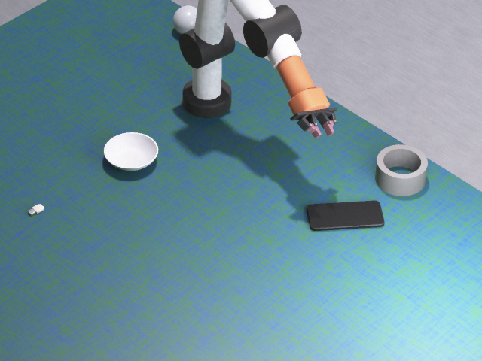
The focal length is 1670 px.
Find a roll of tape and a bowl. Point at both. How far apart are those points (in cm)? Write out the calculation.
Roll of tape: pixel (401, 180), depth ≈ 332.8 cm
Bowl: pixel (131, 151), depth ≈ 343.6 cm
Offset in the image plane ≈ 54.7 cm
Depth offset = 343.6 − 332.8 = 10.8 cm
Total distance = √(offset in the image plane² + depth offset²) = √(54.7² + 10.8²) = 55.8 cm
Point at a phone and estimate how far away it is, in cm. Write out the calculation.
Position in the image: (345, 215)
Edges: (308, 217), (382, 213)
Apparent span = √((382 − 308)² + (217 − 213)²) = 74 px
Physical span ≈ 14.8 cm
Depth = focal length × physical span ÷ apparent span = 1670 × 14.8 ÷ 74 = 334.0 cm
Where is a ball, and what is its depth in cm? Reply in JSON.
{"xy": [184, 19], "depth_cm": 368.4}
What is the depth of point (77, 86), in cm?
359.5
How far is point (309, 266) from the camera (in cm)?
320.6
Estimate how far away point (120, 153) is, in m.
3.430
